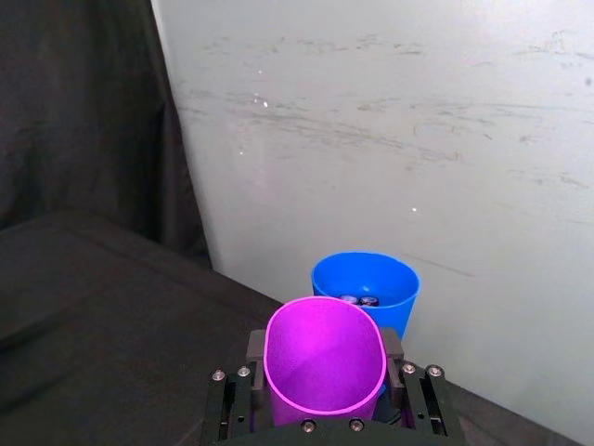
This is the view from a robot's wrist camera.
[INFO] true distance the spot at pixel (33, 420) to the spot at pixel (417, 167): 22 inches
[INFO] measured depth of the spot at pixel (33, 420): 13 inches
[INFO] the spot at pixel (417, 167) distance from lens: 22 inches
